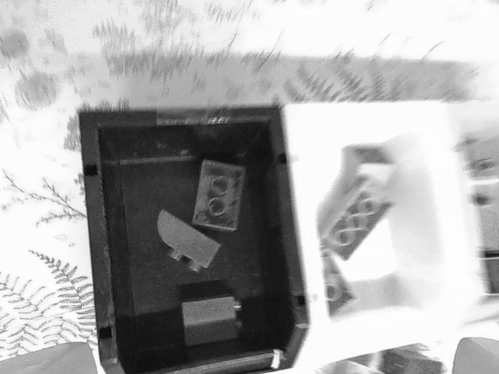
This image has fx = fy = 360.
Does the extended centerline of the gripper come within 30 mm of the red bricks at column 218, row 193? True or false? false
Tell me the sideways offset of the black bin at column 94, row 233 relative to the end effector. left 97 mm
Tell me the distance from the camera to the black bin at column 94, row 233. 197 mm
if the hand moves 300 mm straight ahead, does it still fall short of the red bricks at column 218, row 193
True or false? false
